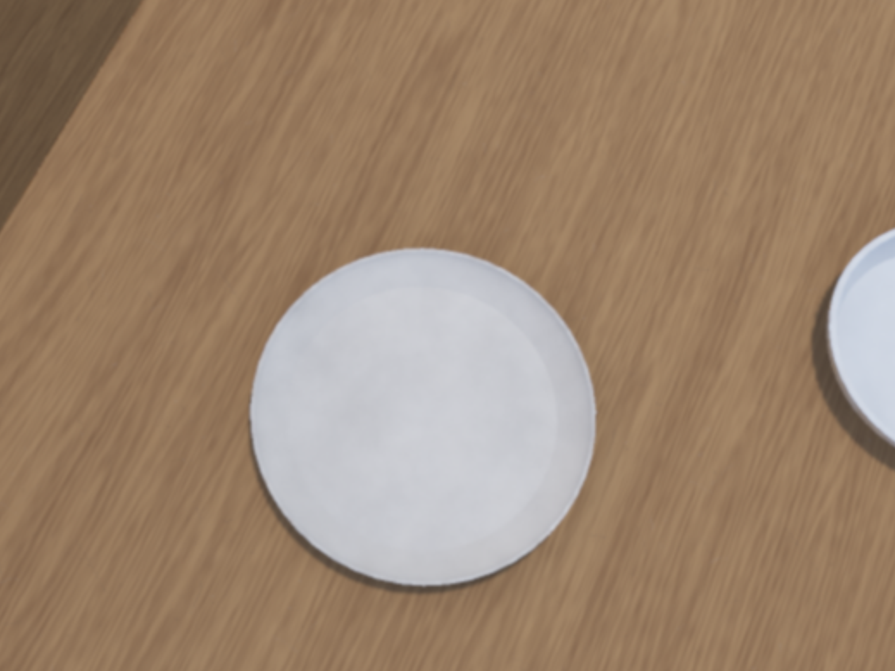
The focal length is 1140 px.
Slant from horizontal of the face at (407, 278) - 27°
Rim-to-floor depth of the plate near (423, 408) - 1.2 cm
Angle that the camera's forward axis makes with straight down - 18°
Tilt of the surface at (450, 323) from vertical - 90°
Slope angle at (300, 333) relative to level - 29°
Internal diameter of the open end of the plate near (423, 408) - 18.2 cm
